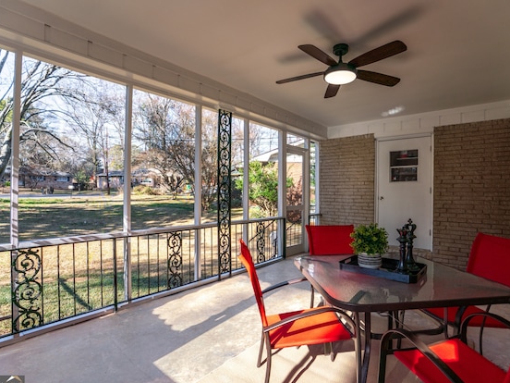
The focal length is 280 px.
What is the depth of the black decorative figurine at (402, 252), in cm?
185.3
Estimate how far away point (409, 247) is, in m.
1.880
